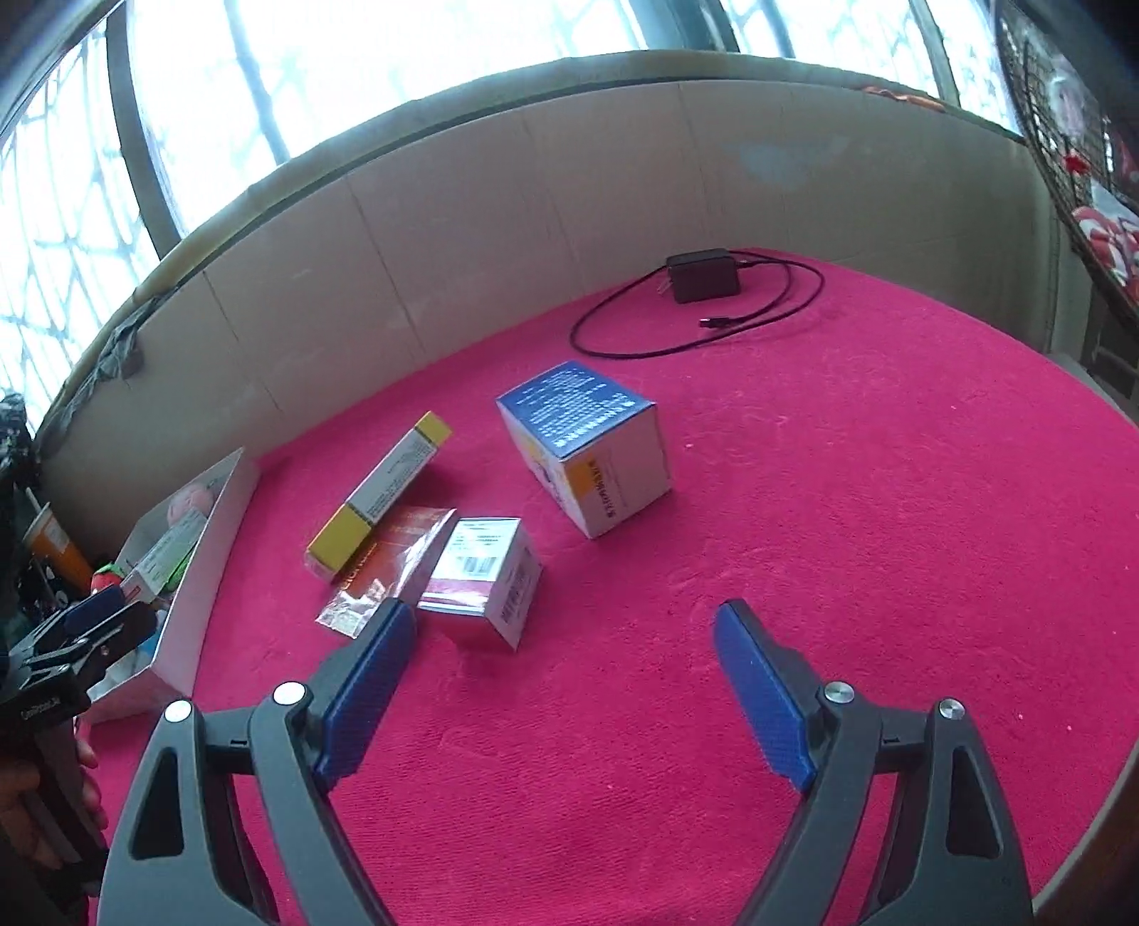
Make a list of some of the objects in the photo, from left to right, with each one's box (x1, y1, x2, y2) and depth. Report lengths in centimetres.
1. yellow and white box: [305, 412, 451, 581], 20.8 cm
2. red plastic packet: [317, 506, 458, 638], 21.3 cm
3. blue and white box: [498, 361, 671, 538], 18.6 cm
4. black power adapter: [666, 249, 741, 304], 37.1 cm

